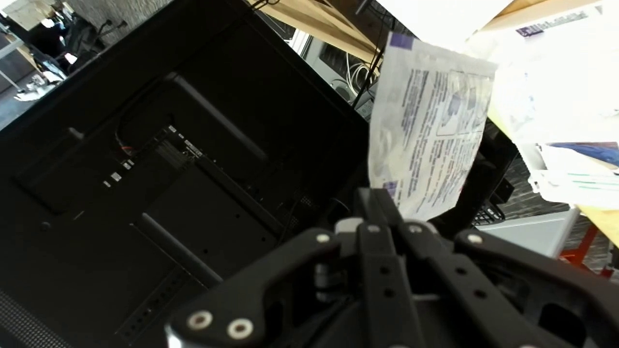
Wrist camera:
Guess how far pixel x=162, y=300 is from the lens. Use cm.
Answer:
73.7
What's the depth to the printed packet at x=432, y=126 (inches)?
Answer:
7.1
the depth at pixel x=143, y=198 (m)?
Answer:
0.761
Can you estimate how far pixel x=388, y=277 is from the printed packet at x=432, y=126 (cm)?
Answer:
10.8
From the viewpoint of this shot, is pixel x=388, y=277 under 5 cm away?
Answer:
No
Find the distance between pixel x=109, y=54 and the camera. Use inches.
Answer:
29.6
